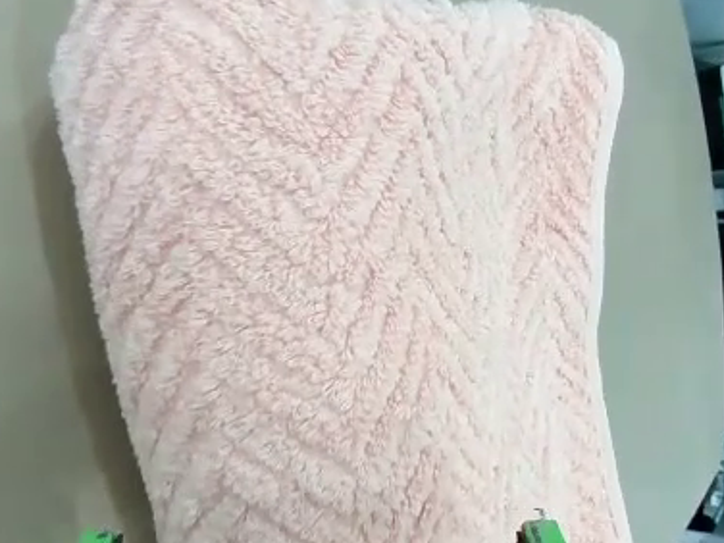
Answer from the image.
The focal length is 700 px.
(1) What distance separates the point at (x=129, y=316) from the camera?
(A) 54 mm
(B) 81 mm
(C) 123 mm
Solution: C
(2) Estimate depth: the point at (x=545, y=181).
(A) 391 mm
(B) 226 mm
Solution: B
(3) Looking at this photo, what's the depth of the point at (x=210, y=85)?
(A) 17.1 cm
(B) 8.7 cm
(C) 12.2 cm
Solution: C
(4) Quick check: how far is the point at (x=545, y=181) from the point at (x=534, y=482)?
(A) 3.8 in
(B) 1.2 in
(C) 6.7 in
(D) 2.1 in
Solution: A
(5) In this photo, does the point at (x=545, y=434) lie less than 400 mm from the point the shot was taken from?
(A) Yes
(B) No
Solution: A
